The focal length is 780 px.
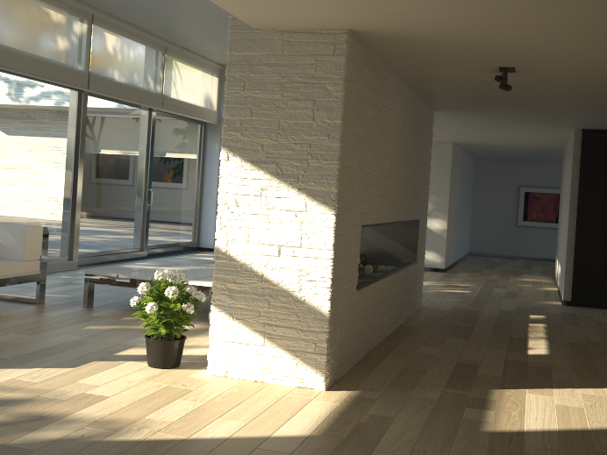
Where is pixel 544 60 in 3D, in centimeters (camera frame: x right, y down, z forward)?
(145, -101, 467)

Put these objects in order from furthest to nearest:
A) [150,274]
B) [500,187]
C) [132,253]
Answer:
1. [500,187]
2. [132,253]
3. [150,274]

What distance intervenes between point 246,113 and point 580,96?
3.10 meters

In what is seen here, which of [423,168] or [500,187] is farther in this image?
[500,187]

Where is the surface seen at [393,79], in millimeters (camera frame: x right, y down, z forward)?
(637, -1050, 5473)

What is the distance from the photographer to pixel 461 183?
13461 mm

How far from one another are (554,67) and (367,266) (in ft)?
7.80

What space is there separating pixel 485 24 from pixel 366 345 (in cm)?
231

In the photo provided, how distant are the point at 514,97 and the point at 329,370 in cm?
324

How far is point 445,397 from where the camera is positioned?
4.26 metres

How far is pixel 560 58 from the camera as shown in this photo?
181 inches

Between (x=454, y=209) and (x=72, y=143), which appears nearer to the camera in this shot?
(x=72, y=143)

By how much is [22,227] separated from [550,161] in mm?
11245

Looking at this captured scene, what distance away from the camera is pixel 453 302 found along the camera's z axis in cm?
825

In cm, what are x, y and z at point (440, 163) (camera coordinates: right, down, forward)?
(206, -96, 1165)

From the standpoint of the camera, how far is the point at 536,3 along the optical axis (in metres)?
3.37

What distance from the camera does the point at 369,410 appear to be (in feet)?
12.8

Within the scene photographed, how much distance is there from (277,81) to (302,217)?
77 centimetres

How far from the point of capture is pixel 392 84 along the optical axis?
5.47m

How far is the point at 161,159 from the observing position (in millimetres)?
11402

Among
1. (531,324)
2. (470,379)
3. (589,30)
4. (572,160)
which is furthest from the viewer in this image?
(572,160)

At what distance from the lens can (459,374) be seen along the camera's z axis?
484 cm

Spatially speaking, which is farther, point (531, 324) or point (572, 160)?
point (572, 160)
